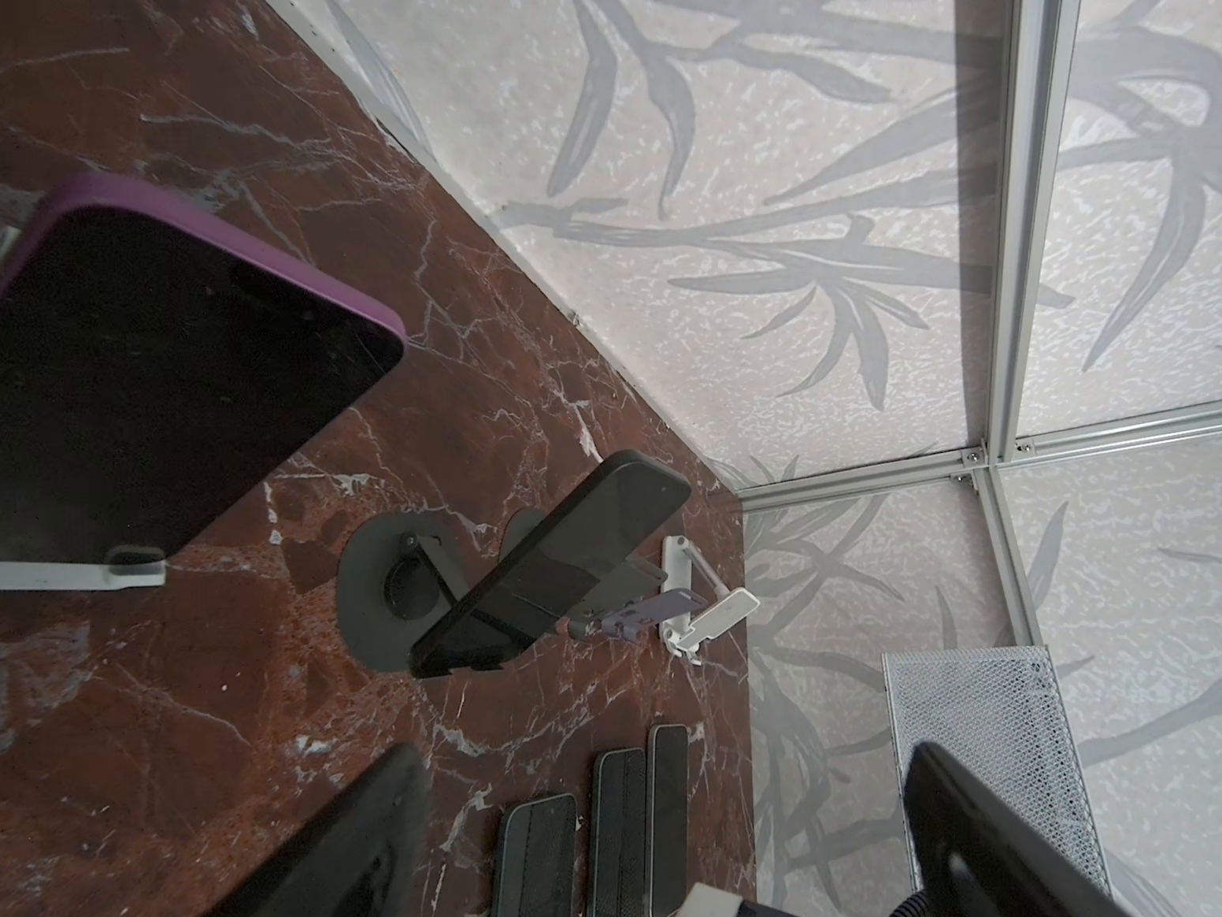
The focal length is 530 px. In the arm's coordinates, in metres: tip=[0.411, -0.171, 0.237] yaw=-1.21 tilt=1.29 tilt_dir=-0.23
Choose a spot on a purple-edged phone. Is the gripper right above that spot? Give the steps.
Purple-edged phone: pixel (151, 356)
Going straight down, the gripper lands at: (85, 767)
Gap right in the image ≈ -0.060 m, after correcting for the viewing angle (in raw pixels, the point is right of the landing spot)
Gap up in the image ≈ 0.081 m
Image right, in the arm's axes = (cos(yaw), sin(yaw)) = (cos(-1.21), sin(-1.21)) = (0.353, -0.936)
Image up, in the arm's axes = (-sin(yaw), cos(yaw)) = (0.936, 0.353)
Move = gap right × image right + gap up × image up = -0.060 × (0.353, -0.936) + 0.081 × (0.936, 0.353) = (0.055, 0.085) m
Target = tip + move = (0.411, -0.171) + (0.055, 0.085) = (0.466, -0.086) m
Distance to move = √(0.055² + 0.085²) = 0.101 m
Lined up (within 0.02 m)? 0.101 ≥ 0.02, so no
